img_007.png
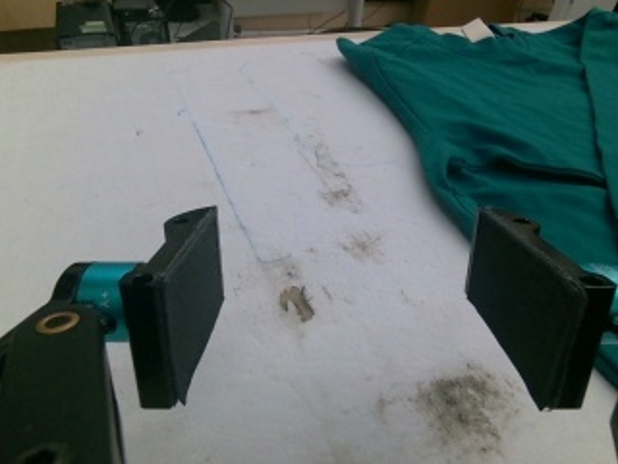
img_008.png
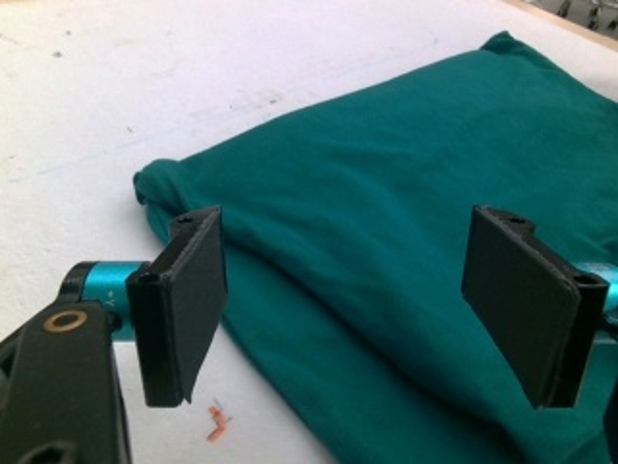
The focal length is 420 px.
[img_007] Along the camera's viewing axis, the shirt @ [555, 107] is 29.7 cm out.
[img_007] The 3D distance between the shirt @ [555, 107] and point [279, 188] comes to 22.0 cm.
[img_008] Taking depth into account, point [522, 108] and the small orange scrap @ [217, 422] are 29.5 cm apart.
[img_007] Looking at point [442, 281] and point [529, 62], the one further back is point [529, 62].
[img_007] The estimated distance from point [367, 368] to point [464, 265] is 6.8 cm.
